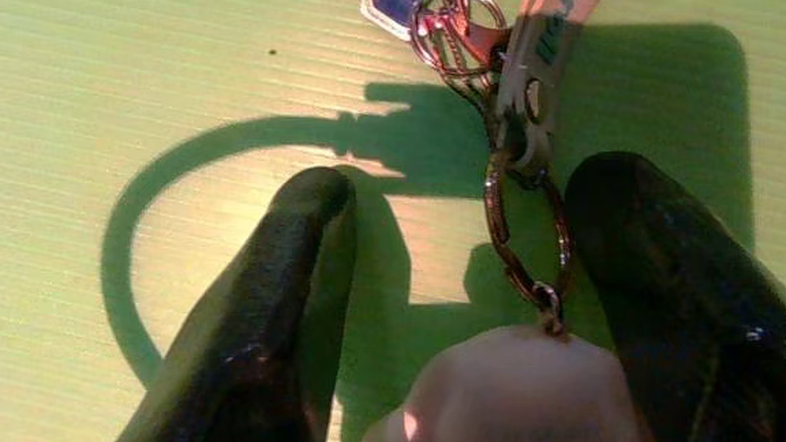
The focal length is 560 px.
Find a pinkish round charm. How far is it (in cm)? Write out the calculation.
Position in the image: (505, 408)
Edge pixels: (400, 406), (633, 406)
Size in pixels = 633 − 400 = 233 px
Physical size ≈ 3.6 cm
Distance = focal length × physical size ÷ size in pixels = 560 × 3.6 ÷ 233 = 8.7 cm
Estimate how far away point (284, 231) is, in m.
0.078
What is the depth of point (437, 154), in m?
0.107
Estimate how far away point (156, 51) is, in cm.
11.3
